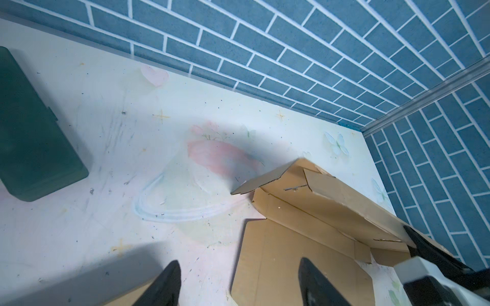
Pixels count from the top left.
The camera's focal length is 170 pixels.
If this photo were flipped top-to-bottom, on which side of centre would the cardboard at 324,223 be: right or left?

right

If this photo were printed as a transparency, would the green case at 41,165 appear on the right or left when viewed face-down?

right

